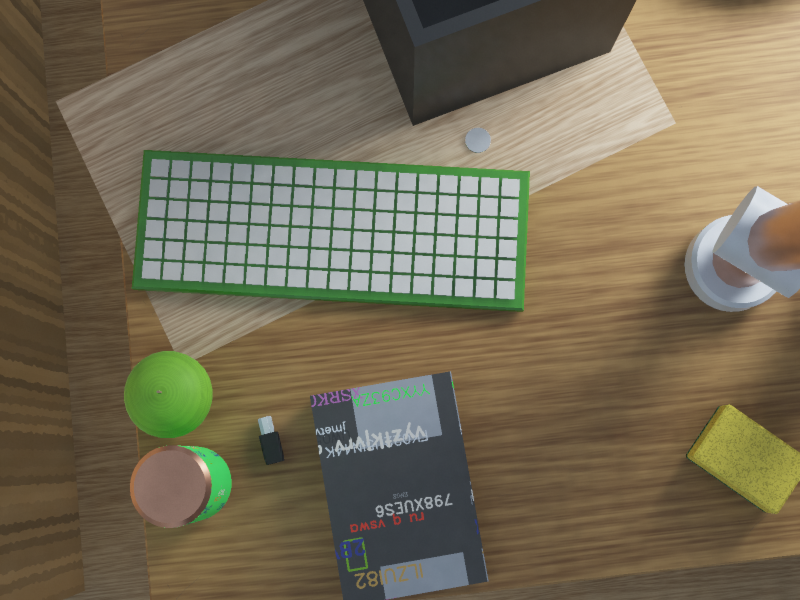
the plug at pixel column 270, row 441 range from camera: 43 inches
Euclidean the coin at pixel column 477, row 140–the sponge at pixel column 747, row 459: 15 inches
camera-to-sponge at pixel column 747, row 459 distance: 42 inches
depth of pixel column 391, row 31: 40 inches
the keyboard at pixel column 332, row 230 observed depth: 44 inches
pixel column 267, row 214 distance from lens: 44 inches
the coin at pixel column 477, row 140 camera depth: 45 inches
